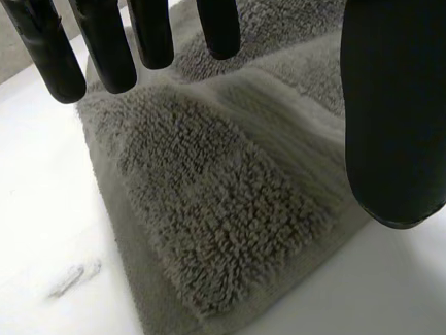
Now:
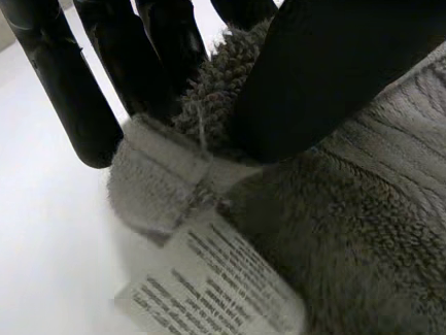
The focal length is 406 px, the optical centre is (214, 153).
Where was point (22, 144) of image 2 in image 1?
[8, 144]
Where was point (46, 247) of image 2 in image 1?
[6, 217]
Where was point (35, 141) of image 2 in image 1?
[19, 140]
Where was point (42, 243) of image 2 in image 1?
[4, 214]
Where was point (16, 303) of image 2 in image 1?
out of view
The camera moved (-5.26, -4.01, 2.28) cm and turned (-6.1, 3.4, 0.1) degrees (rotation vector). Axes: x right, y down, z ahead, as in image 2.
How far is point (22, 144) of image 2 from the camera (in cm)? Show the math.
Same point in image 1: (8, 144)
Lens distortion: small
Corrected for the turn = (8, 144) rotated by (6.1, -3.4, -0.1) degrees = (-25, 100)
Shift in x = -25 − 22 = -47 px
Pixels from centre = -25 − 214 = -239 px
Depth = (focal length × move right − pixels from centre × move ahead) / shift = (406 × (-5.26) − (-239) × 2.28) / (-47) = (-2135.56 − (-544.92)) / (-47) = -1590.64 / (-47) = 33.8 cm
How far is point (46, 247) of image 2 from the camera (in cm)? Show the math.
Same point in image 1: (6, 217)
Lens distortion: small
Corrected for the turn = (6, 217) rotated by (6.1, -3.4, -0.1) degrees = (-23, 175)
Shift in y = 175 − 247 = -72 px
Pixels from centre = 175 − 153 = 22 px
Depth = (focal length × move down − pixels from centre × move ahead) / shift = (406 × (-4.01) − 22 × 2.28) / (-72) = (-1628.06 − 50.16) / (-72) = -1678.22 / (-72) = 23.3 cm
